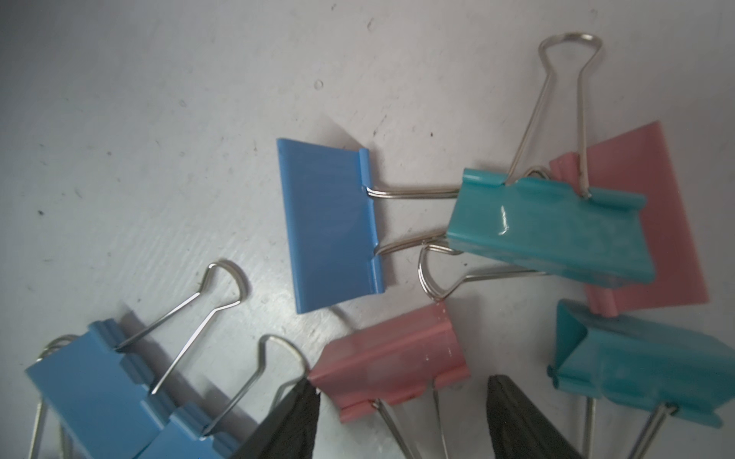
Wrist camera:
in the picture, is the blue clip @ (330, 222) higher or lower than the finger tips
higher
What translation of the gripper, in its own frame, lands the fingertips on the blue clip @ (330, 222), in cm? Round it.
2 cm left, 5 cm up, 2 cm forward
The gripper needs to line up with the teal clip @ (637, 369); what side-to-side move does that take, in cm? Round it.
7 cm right
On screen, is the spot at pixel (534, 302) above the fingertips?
yes
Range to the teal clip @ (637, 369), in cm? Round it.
8 cm
